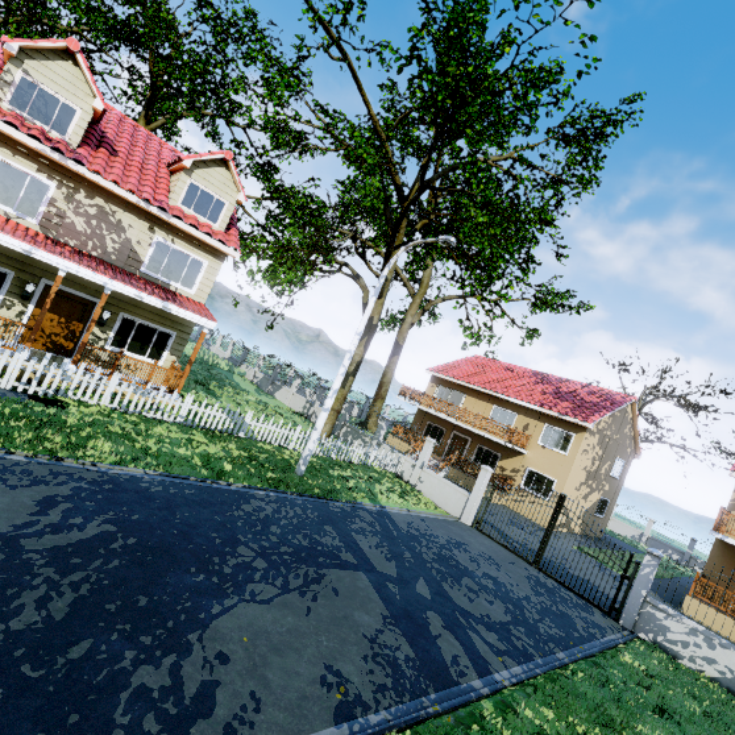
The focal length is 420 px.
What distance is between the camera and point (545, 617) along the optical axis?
36.0 ft

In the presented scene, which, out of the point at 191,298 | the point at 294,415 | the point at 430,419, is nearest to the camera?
the point at 191,298

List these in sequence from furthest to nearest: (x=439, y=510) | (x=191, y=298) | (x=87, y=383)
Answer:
1. (x=439, y=510)
2. (x=191, y=298)
3. (x=87, y=383)

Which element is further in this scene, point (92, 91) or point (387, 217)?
point (387, 217)

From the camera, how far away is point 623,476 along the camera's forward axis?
31.1 meters

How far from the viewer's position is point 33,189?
13037mm

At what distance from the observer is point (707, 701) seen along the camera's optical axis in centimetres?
951

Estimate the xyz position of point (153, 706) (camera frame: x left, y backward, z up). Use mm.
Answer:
(2147, -4314, -3415)

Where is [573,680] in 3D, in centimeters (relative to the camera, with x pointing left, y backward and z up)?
(-395, -800, -598)

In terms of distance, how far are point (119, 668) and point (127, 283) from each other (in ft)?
38.2

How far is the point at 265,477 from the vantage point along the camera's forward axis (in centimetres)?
1238

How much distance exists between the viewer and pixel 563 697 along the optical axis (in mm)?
7343

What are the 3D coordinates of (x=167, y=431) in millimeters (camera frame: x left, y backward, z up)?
(5975, -12819, -1923)

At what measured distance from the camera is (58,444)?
9.02m

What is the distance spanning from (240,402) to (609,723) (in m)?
19.2

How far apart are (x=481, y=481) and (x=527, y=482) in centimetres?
1077

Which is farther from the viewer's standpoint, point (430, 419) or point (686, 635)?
point (430, 419)

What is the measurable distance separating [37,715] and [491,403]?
28.9 meters

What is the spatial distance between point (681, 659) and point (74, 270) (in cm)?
2071

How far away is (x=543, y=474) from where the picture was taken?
26.0 m

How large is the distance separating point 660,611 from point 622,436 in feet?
62.5

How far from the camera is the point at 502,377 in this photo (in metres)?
32.1

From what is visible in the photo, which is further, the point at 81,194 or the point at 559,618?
the point at 81,194
